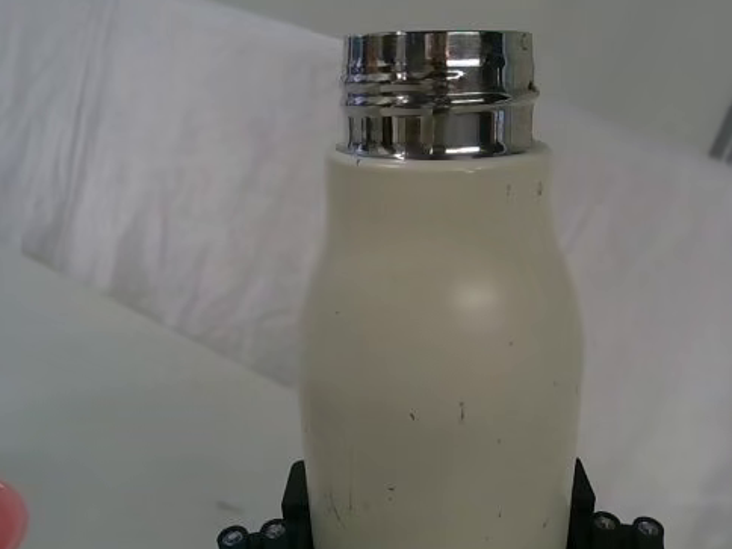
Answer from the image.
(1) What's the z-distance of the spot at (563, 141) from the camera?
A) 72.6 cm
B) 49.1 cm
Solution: B)
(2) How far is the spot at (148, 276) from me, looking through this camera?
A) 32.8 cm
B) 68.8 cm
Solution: B)
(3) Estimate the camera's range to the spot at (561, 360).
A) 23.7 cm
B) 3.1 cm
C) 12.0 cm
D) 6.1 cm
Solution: C)
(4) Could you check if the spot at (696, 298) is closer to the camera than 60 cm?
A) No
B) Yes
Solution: B)
